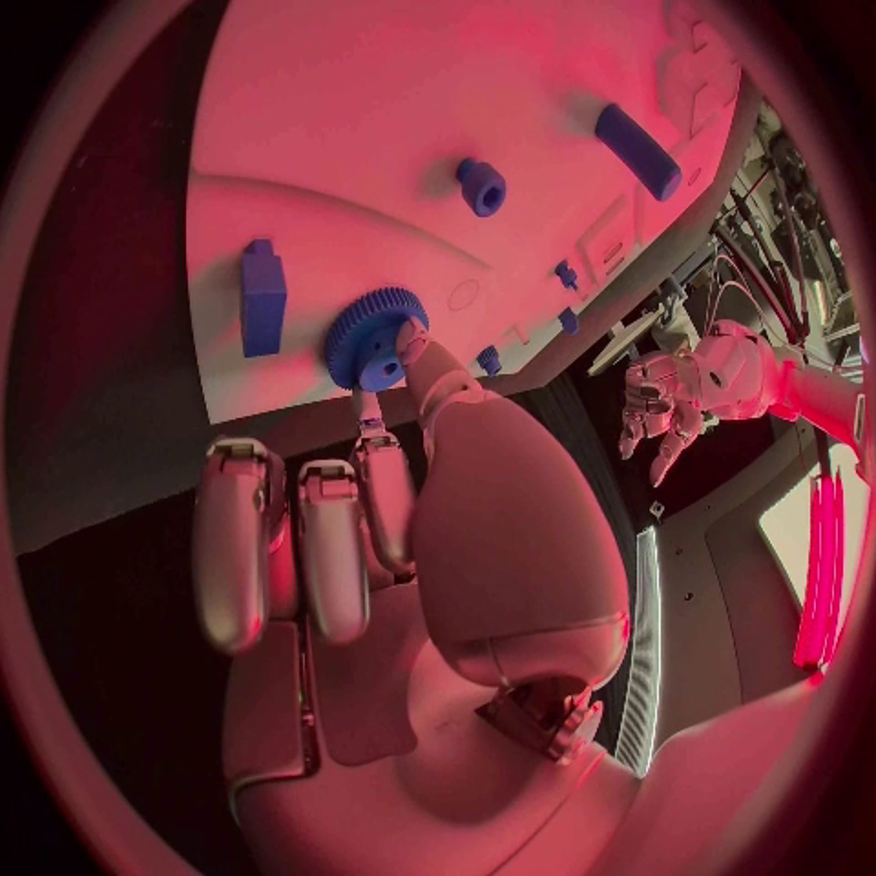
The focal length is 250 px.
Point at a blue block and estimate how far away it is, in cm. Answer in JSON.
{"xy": [263, 298], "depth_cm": 5.4}
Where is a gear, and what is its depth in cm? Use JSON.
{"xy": [375, 336], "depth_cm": 11.3}
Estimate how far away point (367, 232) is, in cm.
8.0
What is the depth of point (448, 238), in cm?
8.8
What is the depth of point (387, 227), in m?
0.083
